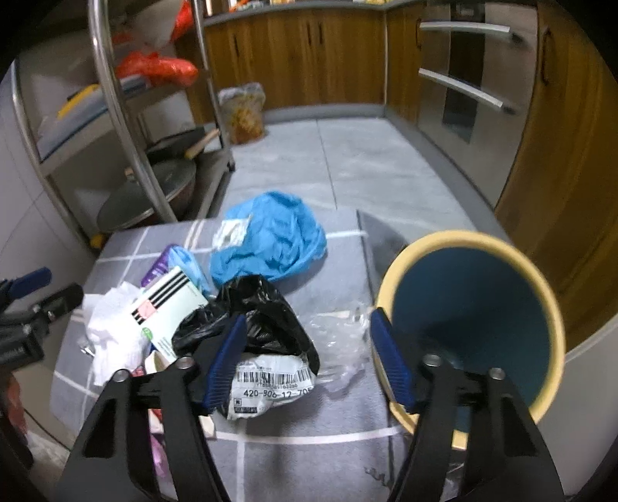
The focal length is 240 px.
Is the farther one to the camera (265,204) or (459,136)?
(459,136)

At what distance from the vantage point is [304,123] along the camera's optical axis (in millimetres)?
1269

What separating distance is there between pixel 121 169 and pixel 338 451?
102.1cm

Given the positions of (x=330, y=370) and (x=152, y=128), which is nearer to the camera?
(x=330, y=370)

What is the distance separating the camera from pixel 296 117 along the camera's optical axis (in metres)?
1.285

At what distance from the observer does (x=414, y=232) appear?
0.633 metres

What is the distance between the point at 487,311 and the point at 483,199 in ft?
1.450

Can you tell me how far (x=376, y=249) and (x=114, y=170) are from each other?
35.81 inches

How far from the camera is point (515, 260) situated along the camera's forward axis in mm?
229

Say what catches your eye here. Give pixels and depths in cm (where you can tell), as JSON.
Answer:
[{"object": "black bag", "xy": [255, 317], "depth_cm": 15.9}, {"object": "grey tabletop", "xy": [309, 460]}, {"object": "bin", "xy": [471, 321], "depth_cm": 32.6}]

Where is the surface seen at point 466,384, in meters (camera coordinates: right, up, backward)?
(0.054, -0.045, -0.060)

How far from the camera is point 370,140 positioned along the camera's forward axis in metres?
1.058

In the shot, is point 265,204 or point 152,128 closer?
point 265,204

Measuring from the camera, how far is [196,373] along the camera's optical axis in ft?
0.222

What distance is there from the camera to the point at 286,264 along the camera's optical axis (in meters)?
0.261

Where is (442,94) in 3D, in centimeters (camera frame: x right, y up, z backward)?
(47.9, 58.0, -61.4)

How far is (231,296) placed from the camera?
159mm

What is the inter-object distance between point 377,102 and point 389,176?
2.508ft
